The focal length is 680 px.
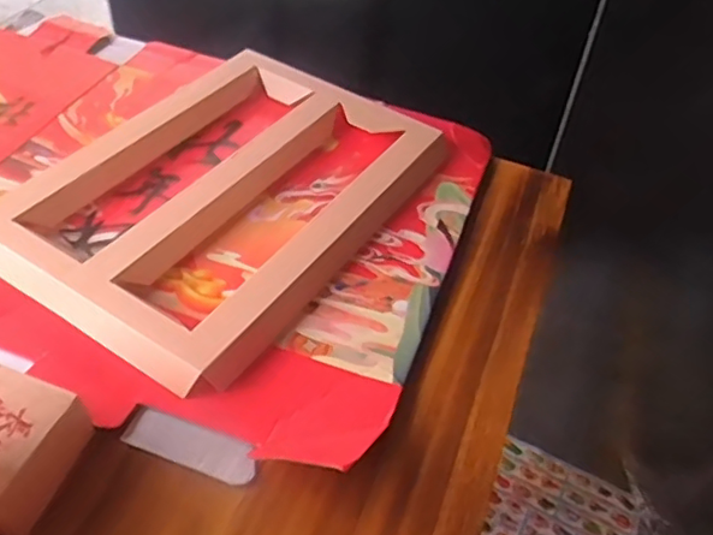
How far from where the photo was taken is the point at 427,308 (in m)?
0.598

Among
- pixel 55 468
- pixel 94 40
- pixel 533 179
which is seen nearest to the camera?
pixel 55 468

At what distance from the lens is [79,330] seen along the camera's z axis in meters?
0.544

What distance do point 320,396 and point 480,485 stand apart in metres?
0.134

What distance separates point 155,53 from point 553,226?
1.757 ft

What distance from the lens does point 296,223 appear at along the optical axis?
0.663 meters

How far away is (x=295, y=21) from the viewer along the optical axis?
2.208 m

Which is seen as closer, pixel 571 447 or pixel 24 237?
pixel 24 237

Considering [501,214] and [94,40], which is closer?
[501,214]

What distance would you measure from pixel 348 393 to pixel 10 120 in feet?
1.616

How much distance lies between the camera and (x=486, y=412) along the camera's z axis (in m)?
0.532

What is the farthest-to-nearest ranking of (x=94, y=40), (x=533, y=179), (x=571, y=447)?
(x=571, y=447), (x=94, y=40), (x=533, y=179)

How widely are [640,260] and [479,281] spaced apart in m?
1.242

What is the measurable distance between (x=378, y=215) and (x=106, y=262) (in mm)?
254

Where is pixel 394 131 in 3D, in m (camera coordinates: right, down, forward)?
(0.042, -0.150, 0.754)

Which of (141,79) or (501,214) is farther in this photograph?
(141,79)

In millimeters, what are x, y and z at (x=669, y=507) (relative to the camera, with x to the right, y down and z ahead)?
(566, 436, 1238)

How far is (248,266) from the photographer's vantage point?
61.3cm

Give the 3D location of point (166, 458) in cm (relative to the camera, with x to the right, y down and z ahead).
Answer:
(-13.5, 13.6, 48.2)

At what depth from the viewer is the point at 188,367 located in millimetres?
505

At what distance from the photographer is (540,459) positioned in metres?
1.365

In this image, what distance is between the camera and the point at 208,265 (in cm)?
60.9

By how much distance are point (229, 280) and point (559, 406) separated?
3.438ft
